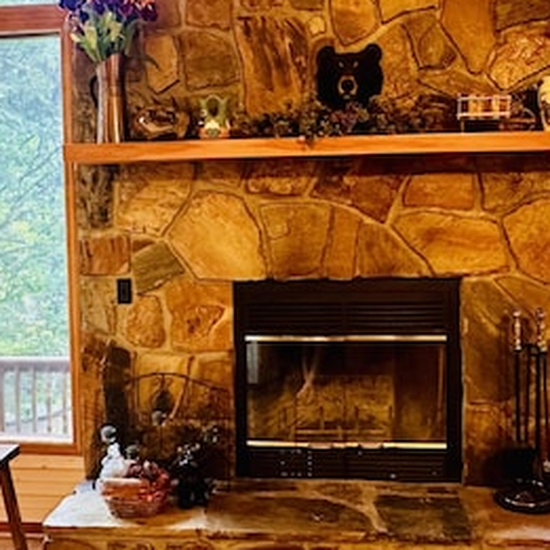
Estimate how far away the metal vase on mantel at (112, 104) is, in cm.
305.9
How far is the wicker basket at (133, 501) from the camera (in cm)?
280.7
